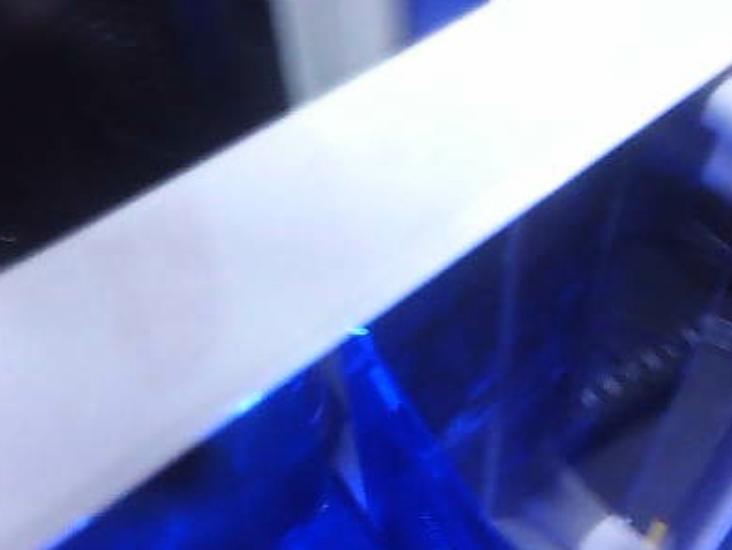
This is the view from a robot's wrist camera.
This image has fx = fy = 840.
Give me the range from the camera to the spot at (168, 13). ~19.4 centimeters
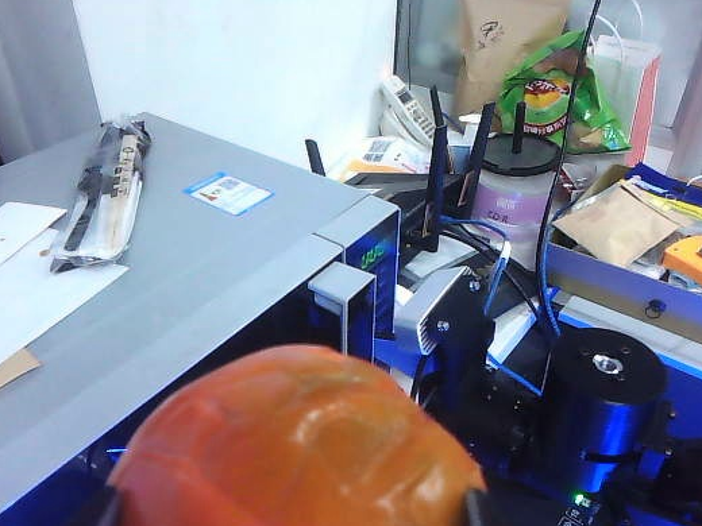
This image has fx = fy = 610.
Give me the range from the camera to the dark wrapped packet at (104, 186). ~49.2 centimeters
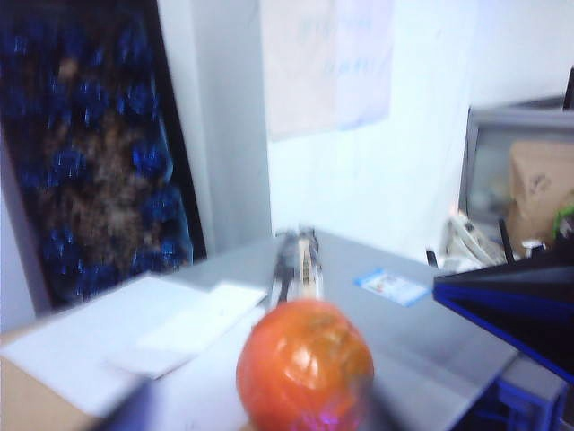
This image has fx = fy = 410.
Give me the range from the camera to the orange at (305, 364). ~20.1 centimeters
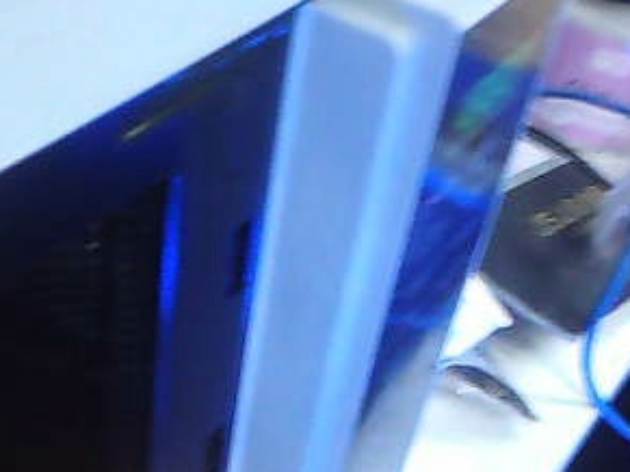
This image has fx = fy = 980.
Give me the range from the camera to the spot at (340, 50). ~22.3 centimeters
